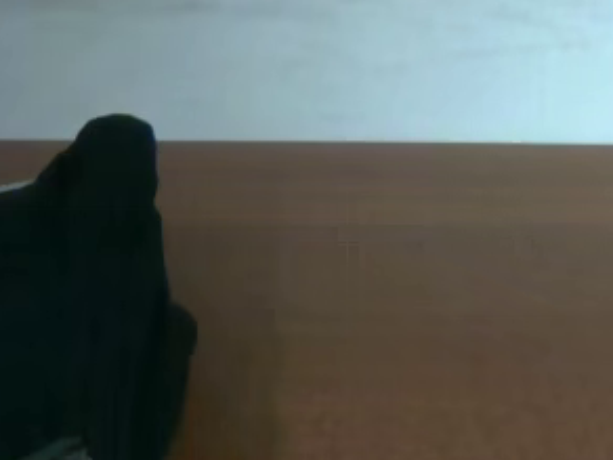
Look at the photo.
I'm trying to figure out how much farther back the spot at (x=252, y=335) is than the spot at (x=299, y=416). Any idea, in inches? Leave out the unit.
2.3
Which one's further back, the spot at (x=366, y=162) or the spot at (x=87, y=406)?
spot at (x=366, y=162)
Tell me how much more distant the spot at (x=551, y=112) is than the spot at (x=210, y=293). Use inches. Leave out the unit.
5.9
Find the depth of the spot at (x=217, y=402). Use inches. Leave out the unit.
13.9
